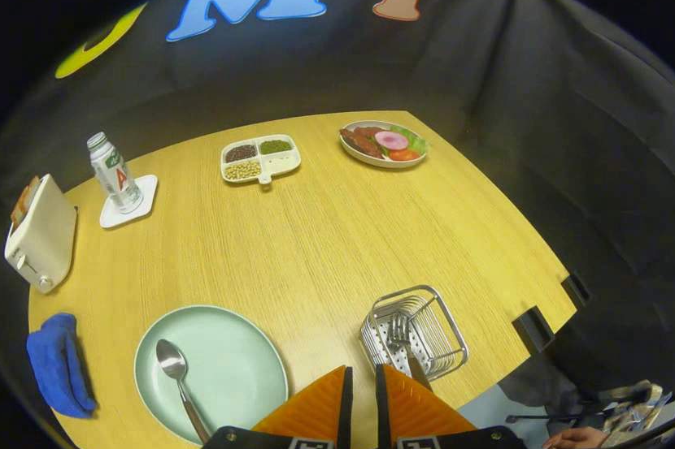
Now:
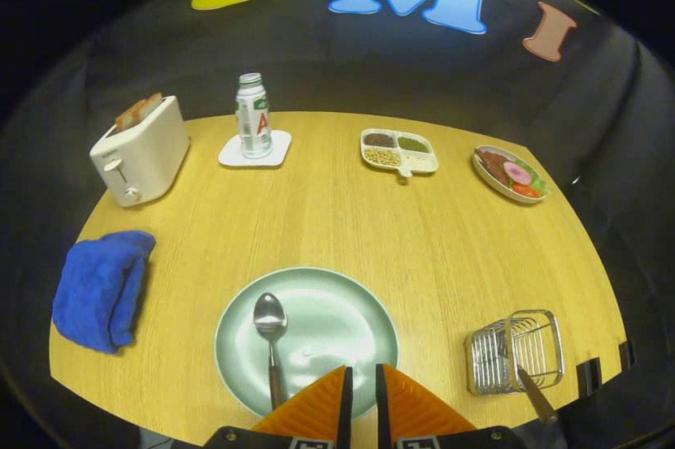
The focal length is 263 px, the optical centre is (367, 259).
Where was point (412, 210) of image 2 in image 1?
[278, 215]
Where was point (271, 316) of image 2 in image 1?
[171, 358]
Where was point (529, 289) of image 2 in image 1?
[424, 256]
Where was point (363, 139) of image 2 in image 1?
[224, 157]
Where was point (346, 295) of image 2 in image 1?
[223, 323]
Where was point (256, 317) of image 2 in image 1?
[160, 363]
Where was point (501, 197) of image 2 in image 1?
[377, 170]
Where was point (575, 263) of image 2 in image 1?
[481, 215]
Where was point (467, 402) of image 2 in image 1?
hidden
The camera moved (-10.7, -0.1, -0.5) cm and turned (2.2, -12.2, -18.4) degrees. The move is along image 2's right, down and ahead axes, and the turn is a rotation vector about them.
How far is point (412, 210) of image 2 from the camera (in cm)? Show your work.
In image 1: (278, 215)
Lens distortion: too large to triangulate
Estimated depth: about 43.1 cm
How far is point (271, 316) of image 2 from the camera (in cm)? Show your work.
In image 1: (171, 358)
Lens distortion: too large to triangulate
Estimated depth: about 27.0 cm
